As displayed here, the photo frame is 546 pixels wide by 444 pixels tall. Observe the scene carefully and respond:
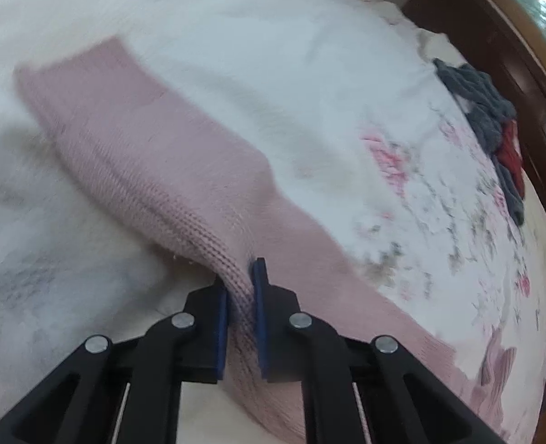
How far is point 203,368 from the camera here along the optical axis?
6.3 cm

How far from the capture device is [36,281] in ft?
0.289

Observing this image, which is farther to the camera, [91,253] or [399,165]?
[399,165]

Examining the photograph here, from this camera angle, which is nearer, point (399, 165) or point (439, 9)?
point (399, 165)

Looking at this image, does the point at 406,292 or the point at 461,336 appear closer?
the point at 406,292

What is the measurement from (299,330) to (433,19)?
5.359 feet

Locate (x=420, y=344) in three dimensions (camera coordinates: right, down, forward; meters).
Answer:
(0.132, 0.109, 0.203)

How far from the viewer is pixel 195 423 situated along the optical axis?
10.8cm

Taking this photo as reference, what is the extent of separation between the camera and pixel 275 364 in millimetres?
67

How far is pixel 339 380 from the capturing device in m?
0.057

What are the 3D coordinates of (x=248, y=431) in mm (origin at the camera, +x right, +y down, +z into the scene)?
(-9, 114, 119)

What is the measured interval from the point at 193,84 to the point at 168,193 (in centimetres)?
10.7

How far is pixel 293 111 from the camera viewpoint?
0.228m

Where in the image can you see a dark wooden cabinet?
(512,75)

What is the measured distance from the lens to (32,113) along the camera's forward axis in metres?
0.102

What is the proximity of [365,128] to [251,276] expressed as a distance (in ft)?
0.883

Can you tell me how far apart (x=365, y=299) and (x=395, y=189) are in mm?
166

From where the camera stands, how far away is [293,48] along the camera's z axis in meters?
0.286
